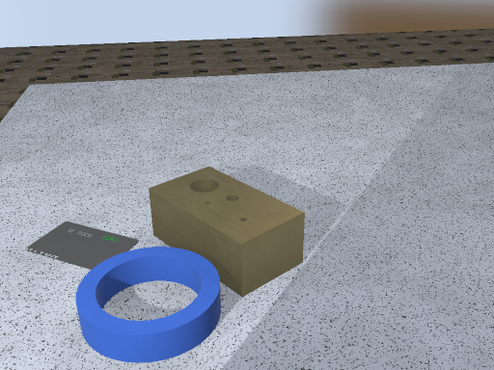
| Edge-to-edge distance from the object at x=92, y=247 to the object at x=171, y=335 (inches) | 0.8 |
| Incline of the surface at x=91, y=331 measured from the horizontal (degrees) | 90 |
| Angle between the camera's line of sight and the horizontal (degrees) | 26 |
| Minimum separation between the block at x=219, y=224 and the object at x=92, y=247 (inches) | 0.6 |
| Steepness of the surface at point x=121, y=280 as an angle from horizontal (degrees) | 90 |
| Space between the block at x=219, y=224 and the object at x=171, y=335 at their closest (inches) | 0.4 |
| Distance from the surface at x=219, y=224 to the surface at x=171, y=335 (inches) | 3.9 |
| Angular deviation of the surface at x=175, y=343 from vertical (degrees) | 0 |
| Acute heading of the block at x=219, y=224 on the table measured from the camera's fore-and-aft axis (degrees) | 42 |
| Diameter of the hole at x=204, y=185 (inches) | 1.0 |
